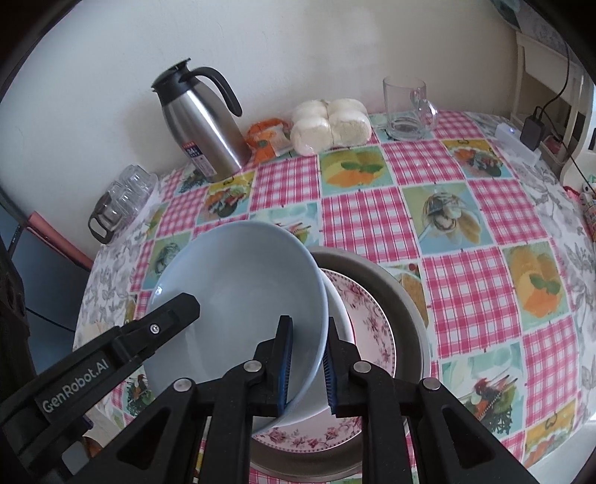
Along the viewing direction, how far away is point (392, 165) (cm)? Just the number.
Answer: 33.8
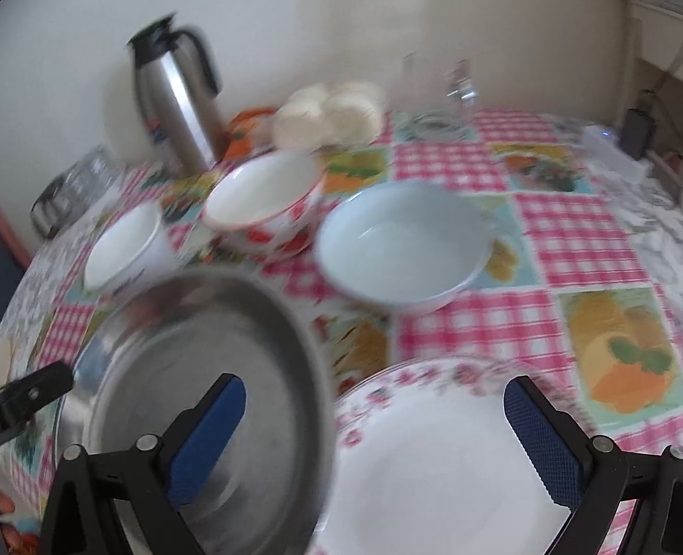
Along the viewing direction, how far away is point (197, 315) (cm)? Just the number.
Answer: 21.6
